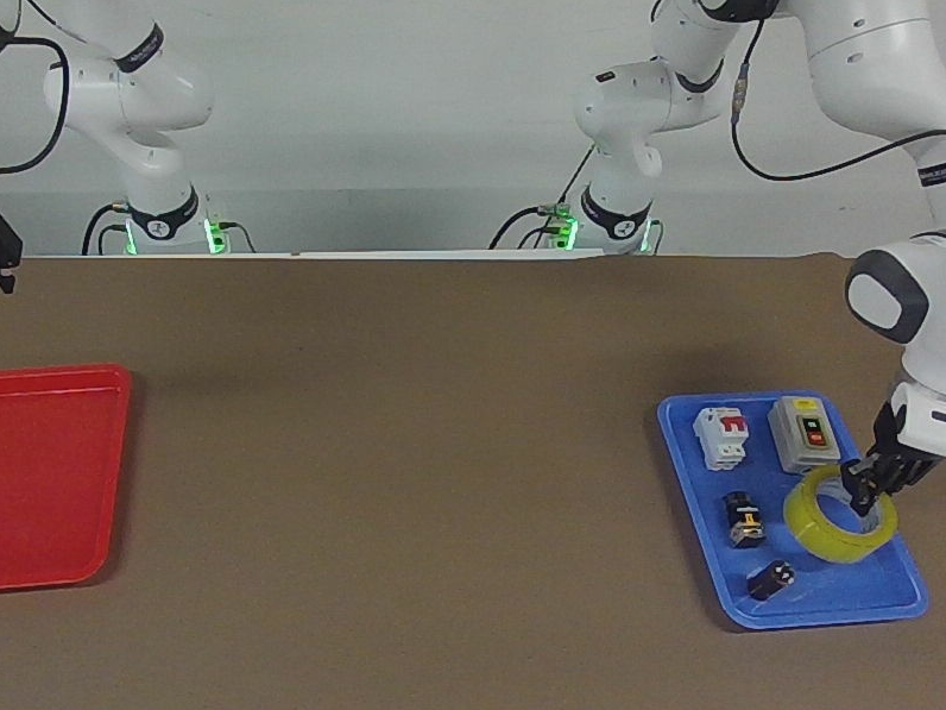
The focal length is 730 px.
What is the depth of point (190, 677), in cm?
83.9
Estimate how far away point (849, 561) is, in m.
0.918
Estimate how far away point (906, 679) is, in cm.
85.5
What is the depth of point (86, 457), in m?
1.002
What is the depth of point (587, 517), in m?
0.966
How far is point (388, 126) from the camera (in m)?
1.757
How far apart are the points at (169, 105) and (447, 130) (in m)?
0.848
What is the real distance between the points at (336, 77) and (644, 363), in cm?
99.6
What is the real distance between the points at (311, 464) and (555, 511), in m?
0.335
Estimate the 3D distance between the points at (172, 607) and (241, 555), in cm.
10.0
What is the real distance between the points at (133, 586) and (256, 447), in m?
0.240
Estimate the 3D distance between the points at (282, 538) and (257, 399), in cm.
22.8
